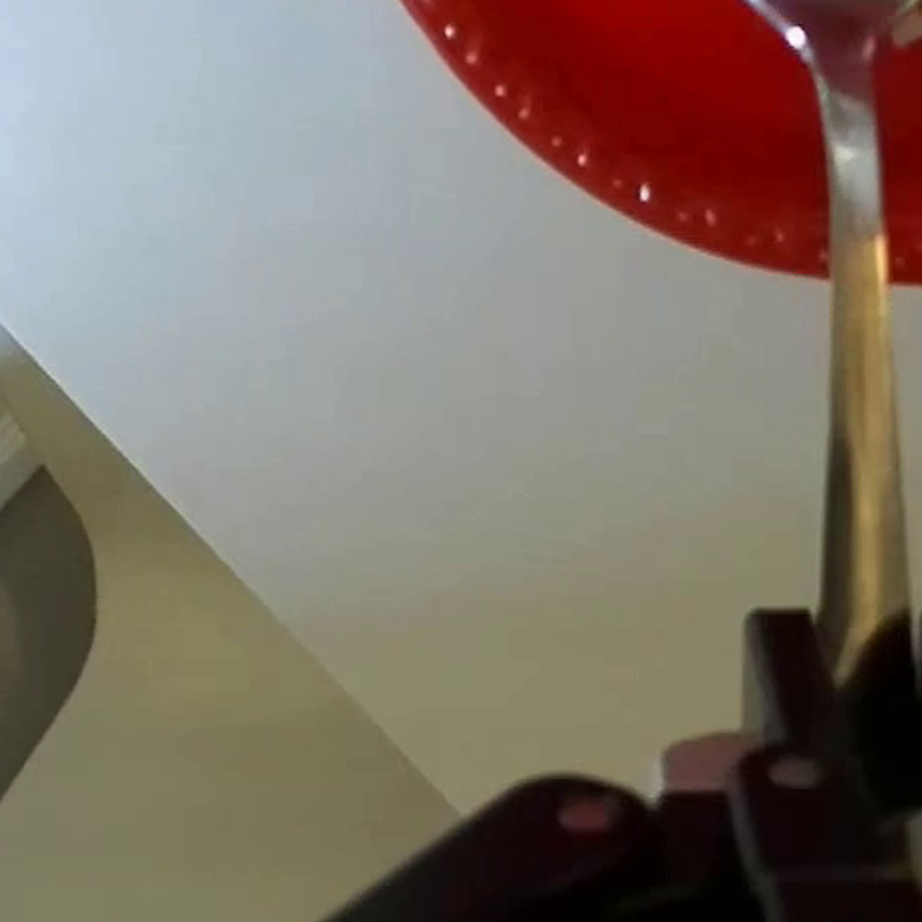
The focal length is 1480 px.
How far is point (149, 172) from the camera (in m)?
0.301
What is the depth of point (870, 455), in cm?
16.1
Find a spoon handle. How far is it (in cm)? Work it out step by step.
Pixel: (868, 508)
Edge pixels: (833, 50), (868, 705)
Span in pixels = √((868 - 833)² + (705 - 50)²) = 656 px
True span ≈ 7.5 cm
Distance = focal length · true span / span in pixels = 1480 · 7.5 / 656 = 16.9 cm
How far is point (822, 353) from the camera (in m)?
0.282
